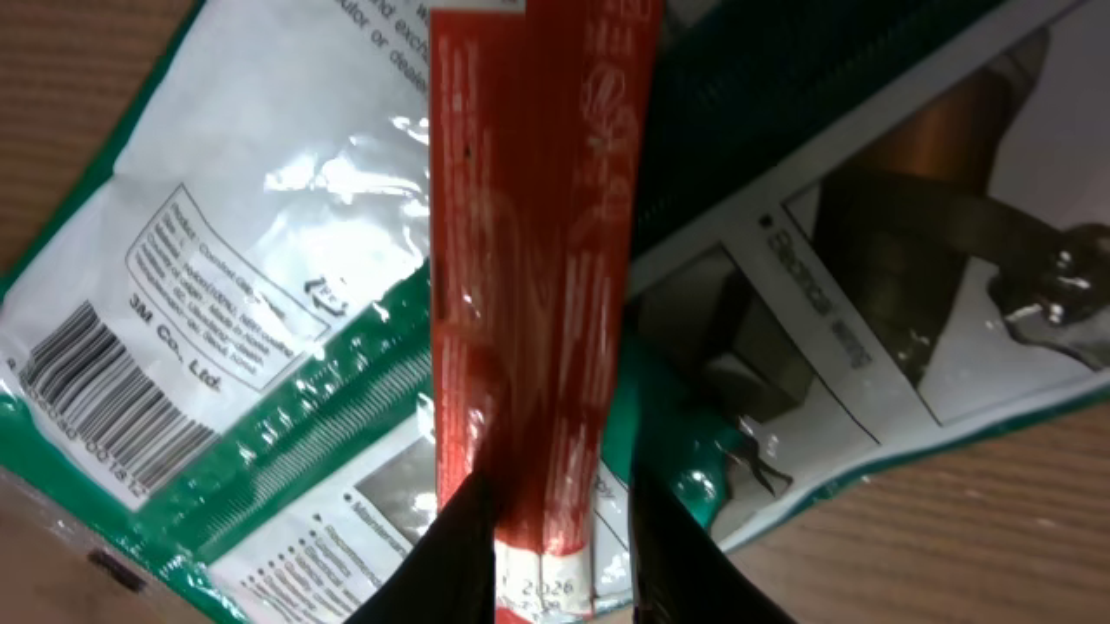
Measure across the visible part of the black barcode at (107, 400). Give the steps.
Physical size ≈ 3.8 cm
Edge pixels: (47, 338), (177, 471)
Apparent size = √((177 - 47)² + (471 - 338)²) = 186 px
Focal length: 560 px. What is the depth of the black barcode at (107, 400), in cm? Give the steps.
Depth = focal length · physical size / apparent size = 560 · 3.8 / 186 = 11.4 cm
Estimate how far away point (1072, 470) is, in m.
0.094
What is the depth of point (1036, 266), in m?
0.079
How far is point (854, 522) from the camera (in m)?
0.106
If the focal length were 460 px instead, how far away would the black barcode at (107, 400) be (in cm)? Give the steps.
Depth = focal length · physical size / apparent size = 460 · 3.8 / 186 = 9.4 cm
